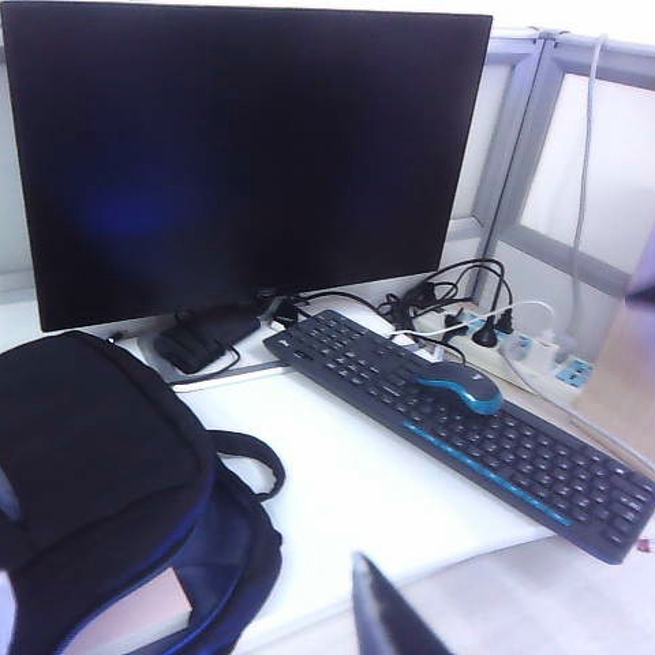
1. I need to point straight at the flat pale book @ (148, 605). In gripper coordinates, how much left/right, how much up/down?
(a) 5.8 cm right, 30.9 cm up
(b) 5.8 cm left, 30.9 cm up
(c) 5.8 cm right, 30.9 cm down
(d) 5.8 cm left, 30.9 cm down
(d) 5.8 cm left, 30.9 cm down
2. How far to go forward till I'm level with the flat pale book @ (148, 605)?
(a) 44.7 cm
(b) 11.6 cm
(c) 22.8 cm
(c) 22.8 cm
